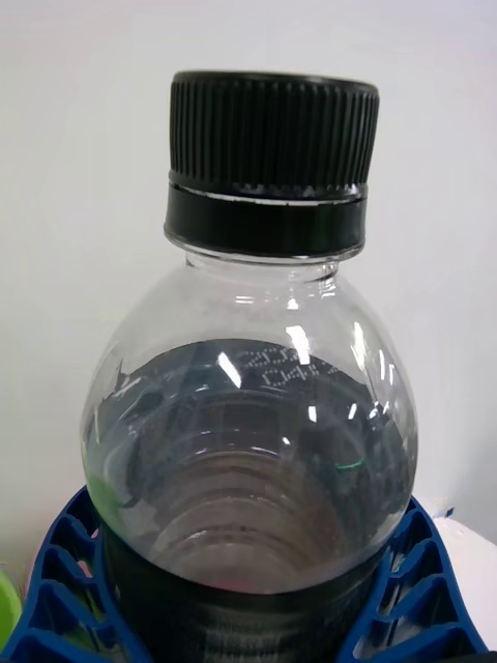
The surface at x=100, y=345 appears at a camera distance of 12.0 inches.
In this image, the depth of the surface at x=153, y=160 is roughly 11.4 inches.
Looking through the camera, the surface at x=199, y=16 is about 10.7 inches away.
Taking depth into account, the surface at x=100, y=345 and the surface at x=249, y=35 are 9.9 inches apart.
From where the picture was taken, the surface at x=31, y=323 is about 10.7 inches away.
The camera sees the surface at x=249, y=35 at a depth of 11.6 inches.
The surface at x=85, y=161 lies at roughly 10.5 inches from the camera.
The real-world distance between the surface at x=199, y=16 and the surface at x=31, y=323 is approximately 9.3 inches.
